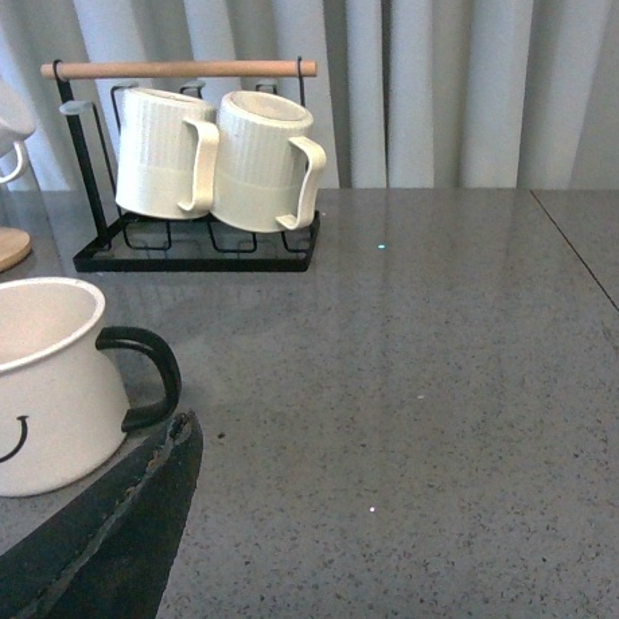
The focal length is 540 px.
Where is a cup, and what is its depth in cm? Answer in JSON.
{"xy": [20, 377], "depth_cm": 23.8}
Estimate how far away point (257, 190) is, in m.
0.436
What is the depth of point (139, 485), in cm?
7.8
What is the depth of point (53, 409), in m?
0.255
